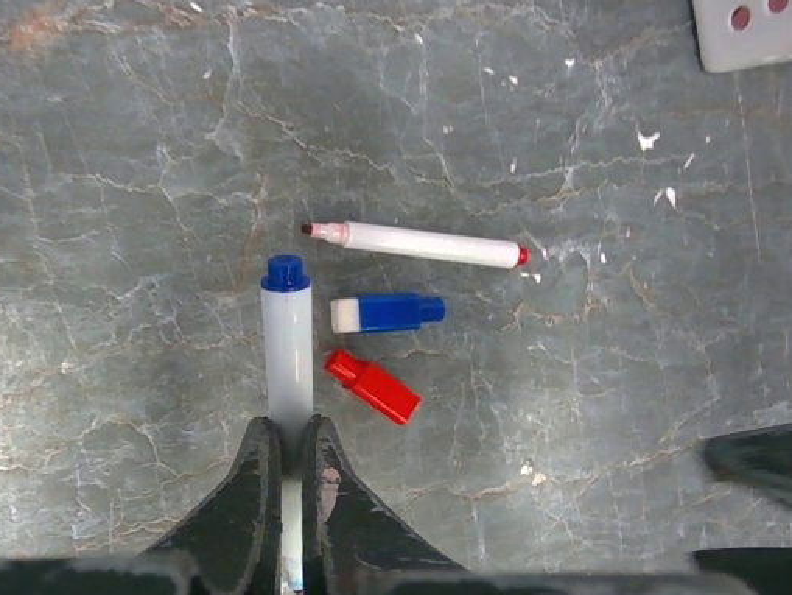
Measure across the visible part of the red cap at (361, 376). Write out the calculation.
Physical size ≈ 3.4 cm
Edge pixels: (332, 355), (411, 412)
Apparent size = √((411 - 332)² + (412 - 355)²) = 97 px
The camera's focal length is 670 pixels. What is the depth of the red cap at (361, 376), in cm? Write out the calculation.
Distance from the camera = focal length × physical size / apparent size = 670 × 3.4 / 97 = 23.5 cm
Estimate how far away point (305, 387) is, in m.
0.136
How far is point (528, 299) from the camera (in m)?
0.259
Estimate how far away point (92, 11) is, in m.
0.210
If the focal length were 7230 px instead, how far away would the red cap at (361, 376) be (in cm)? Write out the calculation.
Distance from the camera = focal length × physical size / apparent size = 7230 × 3.4 / 97 = 253.4 cm
